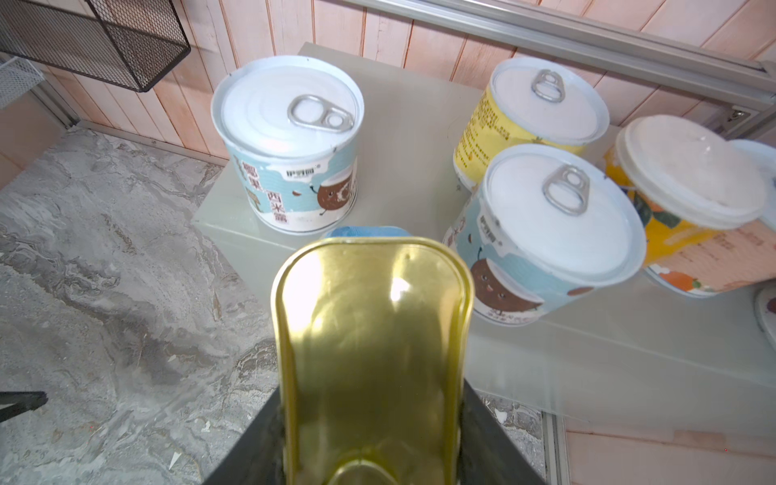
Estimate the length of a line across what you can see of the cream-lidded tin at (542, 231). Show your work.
True span ≈ 7.4 cm
Edges: (505, 150), (573, 299)
Span in the image = √((573 − 505)² + (299 − 150)²) = 164 px
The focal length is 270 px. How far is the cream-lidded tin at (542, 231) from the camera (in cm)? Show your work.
Distance from the camera = focal length × true span ÷ span in the image = 270 × 7.4 ÷ 164 = 12.2 cm
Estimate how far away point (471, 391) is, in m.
0.08
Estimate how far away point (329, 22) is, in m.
0.39
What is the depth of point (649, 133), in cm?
14.0
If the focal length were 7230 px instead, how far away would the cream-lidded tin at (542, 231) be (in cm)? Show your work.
Distance from the camera = focal length × true span ÷ span in the image = 7230 × 7.4 ÷ 164 = 326.2 cm
